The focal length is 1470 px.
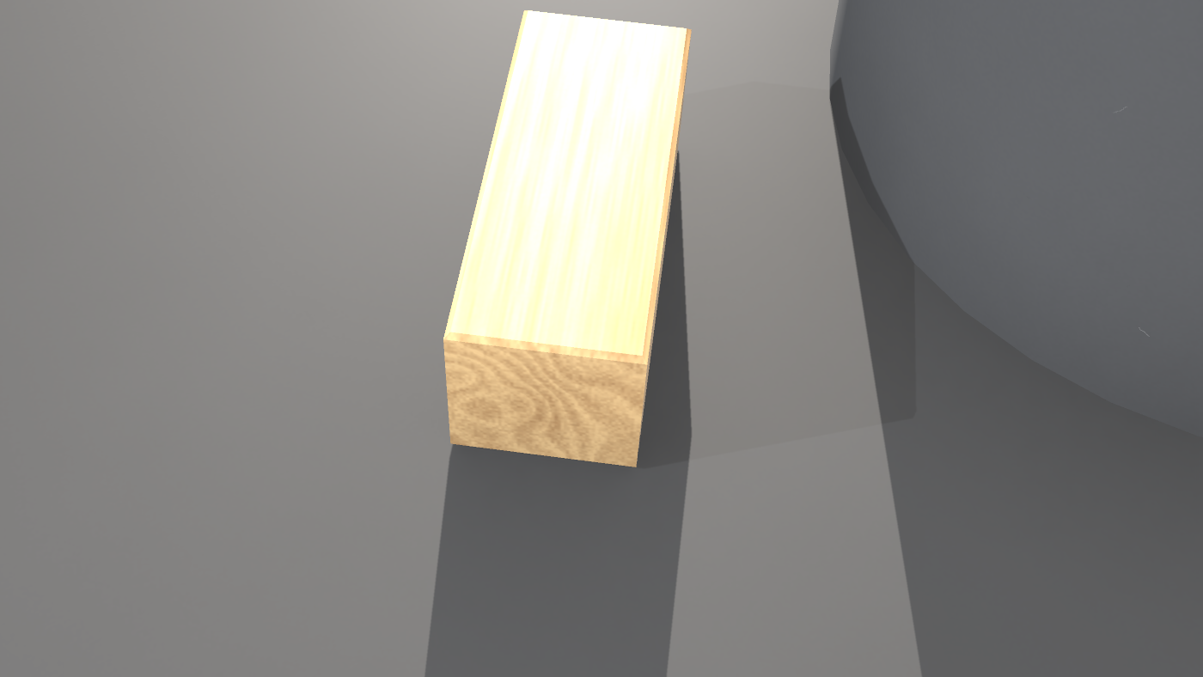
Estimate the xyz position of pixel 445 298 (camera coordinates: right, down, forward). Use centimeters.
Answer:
(-2.7, -0.7, 25.1)

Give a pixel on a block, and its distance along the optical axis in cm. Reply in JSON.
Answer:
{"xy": [569, 242], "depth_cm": 22.2}

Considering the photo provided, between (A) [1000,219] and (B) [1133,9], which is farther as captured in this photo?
(A) [1000,219]

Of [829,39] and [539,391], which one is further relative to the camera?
[829,39]

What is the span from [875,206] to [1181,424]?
0.07m

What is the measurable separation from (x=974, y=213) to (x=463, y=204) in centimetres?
8.9

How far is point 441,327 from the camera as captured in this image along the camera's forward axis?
0.25m

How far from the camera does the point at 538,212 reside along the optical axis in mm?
225

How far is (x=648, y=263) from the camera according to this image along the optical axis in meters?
0.22

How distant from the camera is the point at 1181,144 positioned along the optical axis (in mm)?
201

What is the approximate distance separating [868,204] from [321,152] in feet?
0.33

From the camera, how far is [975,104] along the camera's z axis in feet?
0.74

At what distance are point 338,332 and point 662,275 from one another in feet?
0.19

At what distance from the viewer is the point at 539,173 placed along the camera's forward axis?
0.757 feet

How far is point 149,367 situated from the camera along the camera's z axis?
23.9cm

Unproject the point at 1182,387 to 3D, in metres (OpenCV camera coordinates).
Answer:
(0.092, 0.008, 0.233)

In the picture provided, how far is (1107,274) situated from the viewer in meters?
0.23

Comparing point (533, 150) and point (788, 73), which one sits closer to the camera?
point (533, 150)
